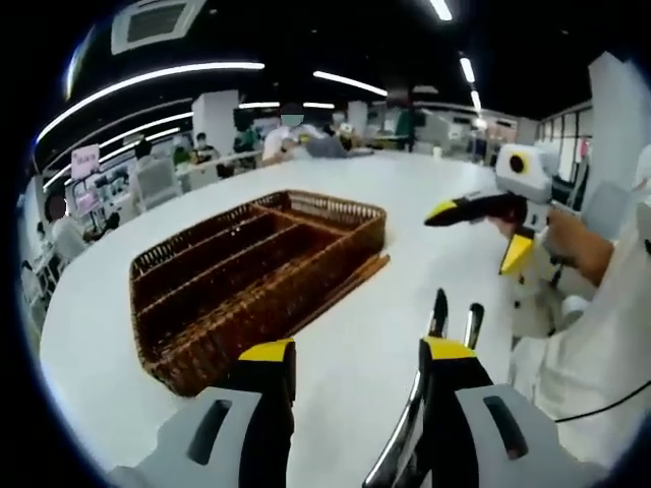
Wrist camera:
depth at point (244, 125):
289.7 cm
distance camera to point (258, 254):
24.8 cm
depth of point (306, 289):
20.8 cm
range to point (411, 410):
12.3 cm
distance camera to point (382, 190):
59.0 cm
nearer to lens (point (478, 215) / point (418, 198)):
Point (478, 215)
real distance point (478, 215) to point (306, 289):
22.8 cm
